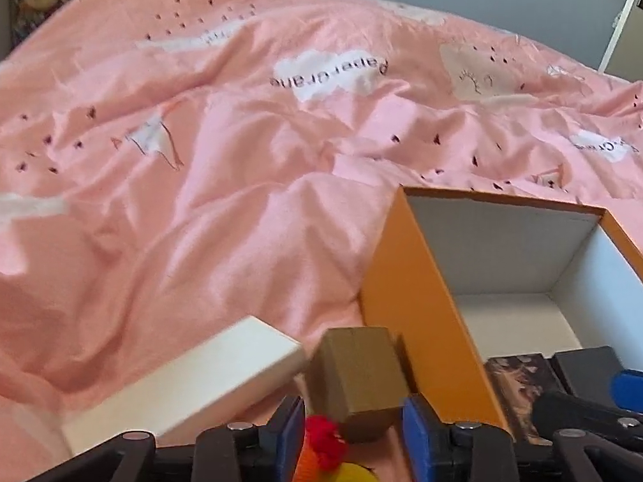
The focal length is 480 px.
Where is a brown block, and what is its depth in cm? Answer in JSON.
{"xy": [356, 380], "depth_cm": 27.8}
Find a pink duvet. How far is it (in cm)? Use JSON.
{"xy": [196, 150], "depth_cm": 45.7}
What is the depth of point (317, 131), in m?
0.55
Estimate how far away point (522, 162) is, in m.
0.61
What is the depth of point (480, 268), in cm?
40.9
